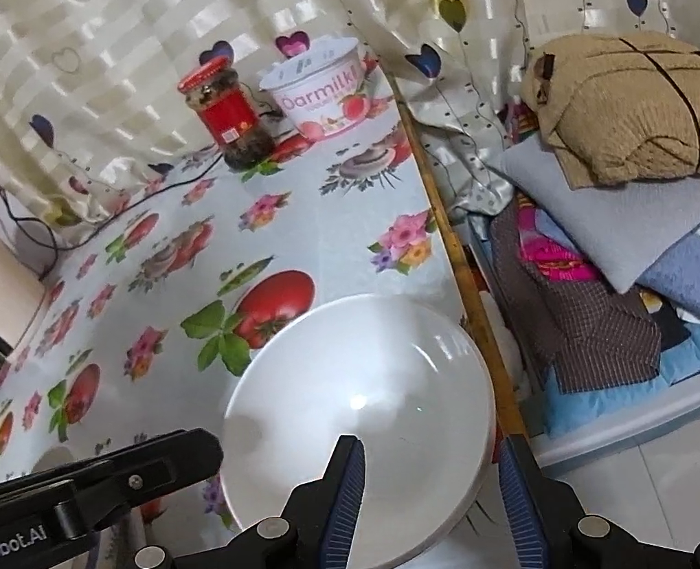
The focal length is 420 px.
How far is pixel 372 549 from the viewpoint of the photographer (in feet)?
0.375

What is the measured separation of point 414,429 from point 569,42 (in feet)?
1.728

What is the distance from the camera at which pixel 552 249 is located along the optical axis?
1.653 ft

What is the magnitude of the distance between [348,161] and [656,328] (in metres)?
0.409

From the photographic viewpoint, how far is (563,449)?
1.489ft

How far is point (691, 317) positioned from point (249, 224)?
541mm

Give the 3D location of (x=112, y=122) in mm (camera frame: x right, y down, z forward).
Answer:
(-362, -246, 528)

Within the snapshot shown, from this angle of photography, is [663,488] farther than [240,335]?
Yes

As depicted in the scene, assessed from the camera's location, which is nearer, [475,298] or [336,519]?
[336,519]

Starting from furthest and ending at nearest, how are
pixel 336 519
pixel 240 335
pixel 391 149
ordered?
pixel 391 149 > pixel 240 335 > pixel 336 519

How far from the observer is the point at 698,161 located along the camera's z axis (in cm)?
33.0

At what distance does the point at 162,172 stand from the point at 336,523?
26.89 inches

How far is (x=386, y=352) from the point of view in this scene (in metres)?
0.173

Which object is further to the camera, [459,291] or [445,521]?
[459,291]

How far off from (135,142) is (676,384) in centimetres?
83.0

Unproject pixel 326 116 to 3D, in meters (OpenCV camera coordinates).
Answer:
(-0.030, -0.179, 0.427)

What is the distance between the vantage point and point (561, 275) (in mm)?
494

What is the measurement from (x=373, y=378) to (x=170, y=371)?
202mm

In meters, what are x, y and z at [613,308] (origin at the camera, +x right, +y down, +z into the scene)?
(0.321, 0.022, 0.448)

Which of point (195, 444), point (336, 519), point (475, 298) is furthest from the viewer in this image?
point (475, 298)

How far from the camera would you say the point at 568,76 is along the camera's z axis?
1.317ft

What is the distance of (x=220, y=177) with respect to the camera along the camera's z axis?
515mm

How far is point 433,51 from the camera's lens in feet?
1.502
